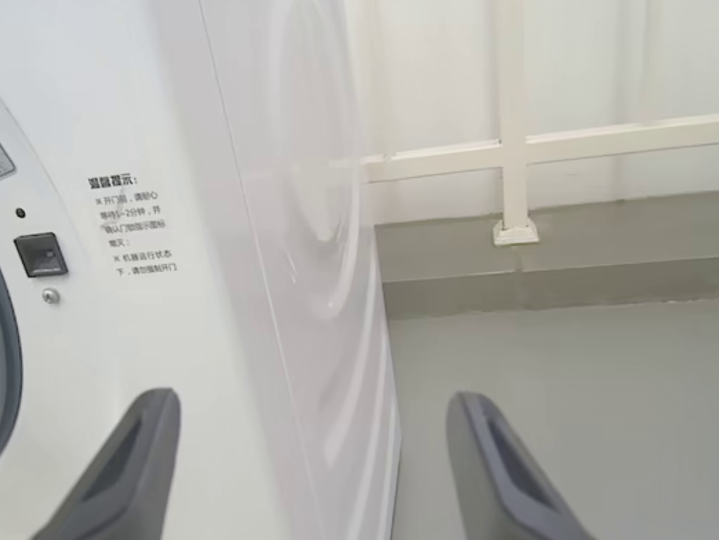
Q: So how far away from us is point (701, 412) in this picture?
A: Around 0.810 m
Q: How far back from the lens is point (126, 116)?
A: Around 0.254 m
Q: I'd like to know the distance between point (701, 412) and point (588, 71).
A: Around 0.488 m
Q: Is point (588, 71) in excess of 0.6 m from the lens? Yes or no?
A: Yes
